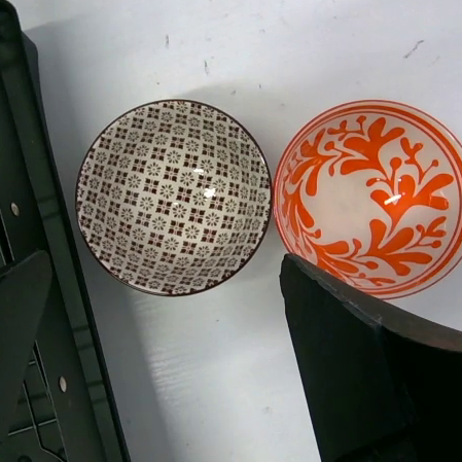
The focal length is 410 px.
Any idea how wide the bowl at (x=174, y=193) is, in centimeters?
11.6 centimeters.
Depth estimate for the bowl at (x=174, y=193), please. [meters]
0.269 meters.
